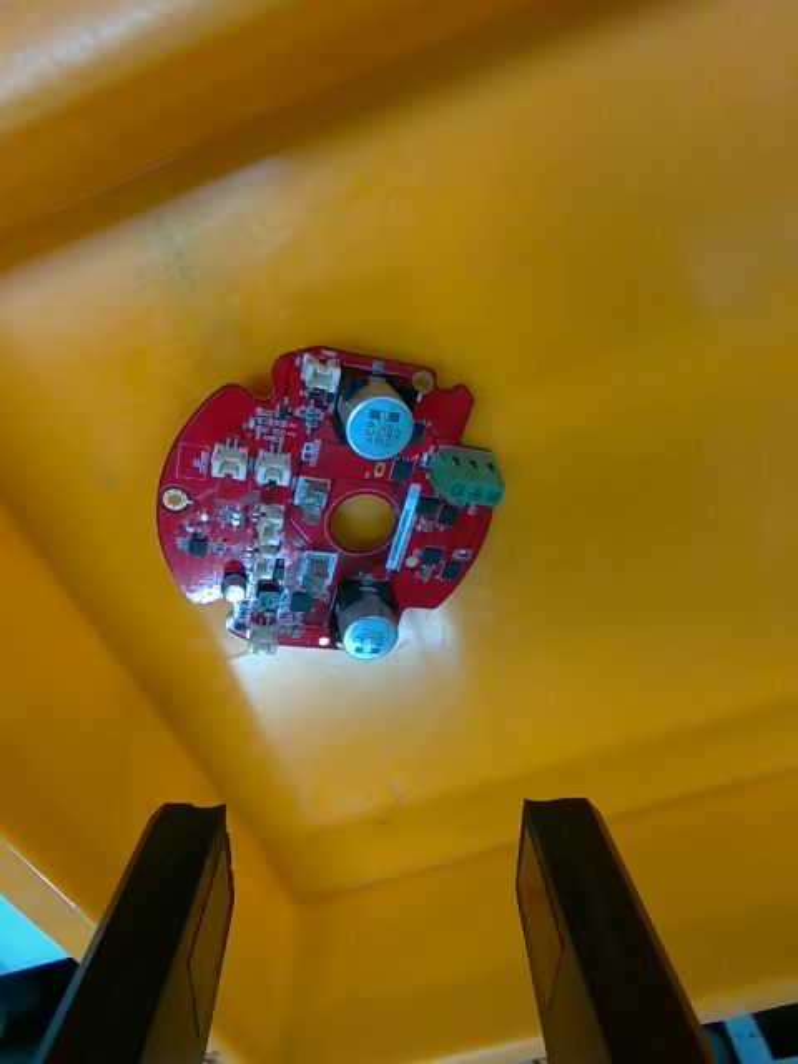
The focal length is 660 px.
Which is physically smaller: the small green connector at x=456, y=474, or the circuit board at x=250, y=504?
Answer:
The small green connector
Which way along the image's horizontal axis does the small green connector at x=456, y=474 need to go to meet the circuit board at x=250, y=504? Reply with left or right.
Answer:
Left
